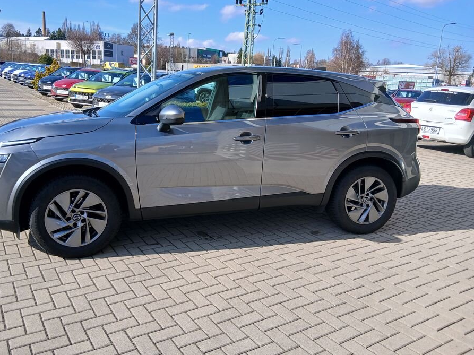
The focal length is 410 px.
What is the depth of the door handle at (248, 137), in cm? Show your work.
Endpoints: (233, 139), (260, 137)
True size ≈ 23.1 cm
Size in the image = sqrt((260 - 233)^2 + (139 - 137)^2) = 27 px
Depth = focal length * true size / size in the image = 410 * 23.1 / 27 = 350.8 cm
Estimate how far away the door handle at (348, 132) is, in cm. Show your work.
Endpoints: (334, 133), (359, 132)
True size ≈ 23.3 cm
Size in the image = sqrt((359 - 334)^2 + (133 - 132)^2) = 25 px
Depth = focal length * true size / size in the image = 410 * 23.3 / 25 = 382.1 cm
